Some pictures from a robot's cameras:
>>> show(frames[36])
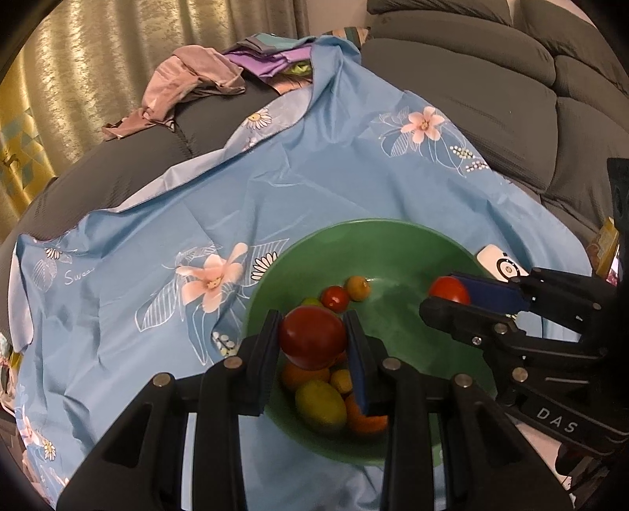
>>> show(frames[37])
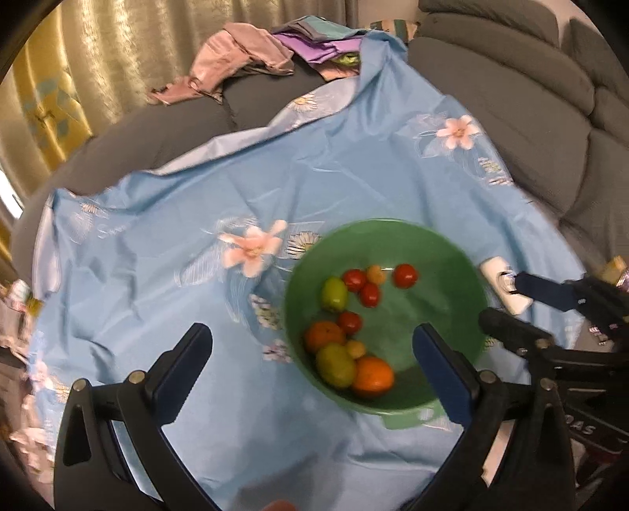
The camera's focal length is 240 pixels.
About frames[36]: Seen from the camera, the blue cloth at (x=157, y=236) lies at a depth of 37.3 cm.
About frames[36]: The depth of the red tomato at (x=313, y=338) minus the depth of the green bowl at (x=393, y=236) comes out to -12.9 cm.
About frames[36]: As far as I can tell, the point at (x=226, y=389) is 6.2 cm from the camera.
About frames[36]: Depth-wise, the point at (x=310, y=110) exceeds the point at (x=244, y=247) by 21.7 cm.
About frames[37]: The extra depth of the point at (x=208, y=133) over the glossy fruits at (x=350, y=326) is 21.7 cm.
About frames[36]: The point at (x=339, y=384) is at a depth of 17.5 cm.
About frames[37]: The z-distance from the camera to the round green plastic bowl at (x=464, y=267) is 22.4 cm.
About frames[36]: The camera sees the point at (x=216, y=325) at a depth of 21.8 cm.
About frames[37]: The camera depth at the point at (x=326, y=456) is 17.6 cm.
